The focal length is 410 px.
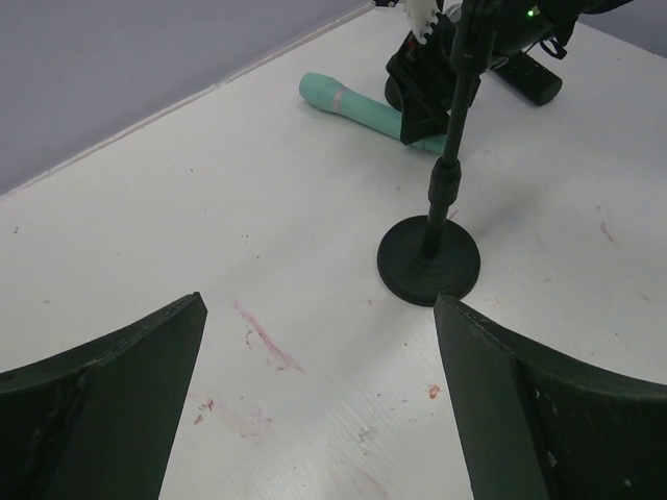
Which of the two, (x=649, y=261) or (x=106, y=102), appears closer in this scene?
(x=649, y=261)

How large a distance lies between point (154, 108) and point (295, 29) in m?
0.275

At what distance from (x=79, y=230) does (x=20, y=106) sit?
0.175 meters

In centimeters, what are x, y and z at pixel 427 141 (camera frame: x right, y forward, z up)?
(11.7, 51.9, 14.5)

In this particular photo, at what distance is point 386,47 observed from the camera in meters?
0.672

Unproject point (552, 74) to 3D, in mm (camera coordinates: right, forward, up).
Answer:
(297, 554, 248)

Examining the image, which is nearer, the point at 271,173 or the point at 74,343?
the point at 74,343

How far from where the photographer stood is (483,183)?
502 mm

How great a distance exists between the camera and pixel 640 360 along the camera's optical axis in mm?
377

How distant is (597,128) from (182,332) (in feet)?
1.979

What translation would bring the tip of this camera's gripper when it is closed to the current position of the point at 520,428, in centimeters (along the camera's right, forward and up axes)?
(4.3, -6.8, -1.6)

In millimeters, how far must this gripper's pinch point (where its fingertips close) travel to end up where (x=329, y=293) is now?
289

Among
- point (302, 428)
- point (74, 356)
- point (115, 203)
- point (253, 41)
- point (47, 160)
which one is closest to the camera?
point (74, 356)

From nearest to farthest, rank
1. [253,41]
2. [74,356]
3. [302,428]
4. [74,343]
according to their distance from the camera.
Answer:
[74,356] < [302,428] < [74,343] < [253,41]

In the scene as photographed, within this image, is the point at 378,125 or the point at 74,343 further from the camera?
the point at 378,125

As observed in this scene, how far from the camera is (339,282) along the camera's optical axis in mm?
443

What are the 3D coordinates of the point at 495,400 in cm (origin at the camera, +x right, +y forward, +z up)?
(3.7, 9.4, -3.4)

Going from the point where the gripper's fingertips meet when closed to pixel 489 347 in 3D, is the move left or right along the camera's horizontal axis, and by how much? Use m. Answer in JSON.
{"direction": "right", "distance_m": 0.043}

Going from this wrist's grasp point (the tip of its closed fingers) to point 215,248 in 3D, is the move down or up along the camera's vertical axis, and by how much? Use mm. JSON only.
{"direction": "up", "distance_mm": 26}

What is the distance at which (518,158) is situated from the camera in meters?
0.520

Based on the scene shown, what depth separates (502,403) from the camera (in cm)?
9.0

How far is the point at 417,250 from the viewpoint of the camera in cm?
43.8

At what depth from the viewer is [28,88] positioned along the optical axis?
0.503 metres

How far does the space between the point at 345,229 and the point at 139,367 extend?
0.387 metres

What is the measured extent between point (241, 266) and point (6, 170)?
1.215 feet

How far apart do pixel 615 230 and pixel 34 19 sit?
2.314 feet

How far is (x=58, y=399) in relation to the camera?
7.3 centimetres
